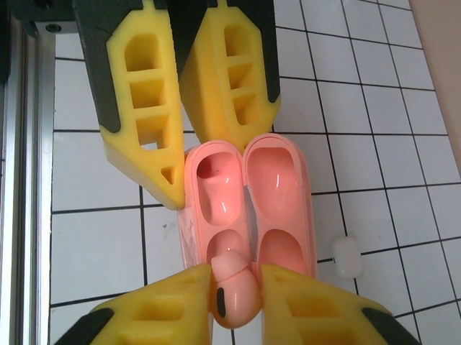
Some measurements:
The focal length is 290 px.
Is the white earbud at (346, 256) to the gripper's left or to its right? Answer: right
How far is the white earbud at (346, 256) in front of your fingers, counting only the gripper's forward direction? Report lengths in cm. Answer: 24.8cm
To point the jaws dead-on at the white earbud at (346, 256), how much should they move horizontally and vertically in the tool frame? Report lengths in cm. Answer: right 16.6cm and down 21.8cm
